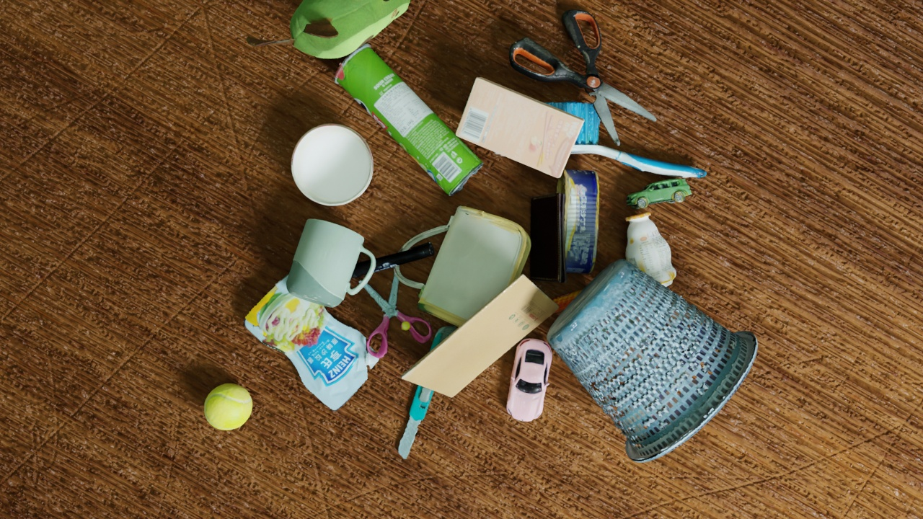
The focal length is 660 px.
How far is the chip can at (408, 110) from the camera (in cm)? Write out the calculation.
Edge pixels: (346, 57), (468, 179)
Actual size across the view ~ 24.4 cm
Size in pixels = sqrt((468 - 346)**2 + (179 - 57)**2) = 173 px
Depth = focal length * actual size / size in pixels = 660 * 24.4 / 173 = 93.1 cm
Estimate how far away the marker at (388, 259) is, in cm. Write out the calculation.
Edge pixels: (353, 272), (433, 247)
Actual size across the view ~ 12.1 cm
Size in pixels = sqrt((433 - 353)**2 + (272 - 247)**2) = 84 px
Depth = focal length * actual size / size in pixels = 660 * 12.1 / 84 = 95.1 cm
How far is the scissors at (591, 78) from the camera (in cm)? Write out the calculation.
Edge pixels: (585, 12), (652, 120)
Actual size across the view ~ 17.8 cm
Size in pixels = sqrt((652 - 585)**2 + (120 - 12)**2) = 127 px
Depth = focal length * actual size / size in pixels = 660 * 17.8 / 127 = 92.5 cm
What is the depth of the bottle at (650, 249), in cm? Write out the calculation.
Edge pixels: (646, 212), (665, 286)
Actual size across the view ~ 10.9 cm
Size in pixels = sqrt((665 - 646)**2 + (286 - 212)**2) = 76 px
Depth = focal length * actual size / size in pixels = 660 * 10.9 / 76 = 94.7 cm
